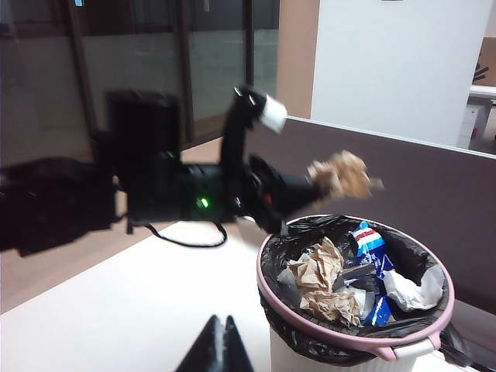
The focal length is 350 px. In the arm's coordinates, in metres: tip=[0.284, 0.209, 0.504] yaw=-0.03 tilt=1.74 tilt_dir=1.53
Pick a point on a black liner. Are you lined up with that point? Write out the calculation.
Black liner: at (276, 271)
Going straight down, the gripper lands: below the image
Offset right in the image ≈ 0.030 m
Offset up in the image ≈ 0.344 m
Image right, in the arm's axes = (cos(yaw), sin(yaw)) = (cos(-0.03), sin(-0.03)) = (1.000, -0.030)
Image up, in the arm's axes = (-sin(yaw), cos(yaw)) = (0.030, 1.000)
Move = offset right × image right + offset up × image up = 0.030 × (1.000, -0.030) + 0.344 × (0.030, 1.000) = (0.040, 0.343) m
Target = tip + move = (0.284, 0.209) + (0.040, 0.343) = (0.324, 0.552) m
Length of the move = √(0.040² + 0.343²) = 0.345 m
Lined up (within 0.02 m)? 0.345 ≥ 0.02, so no
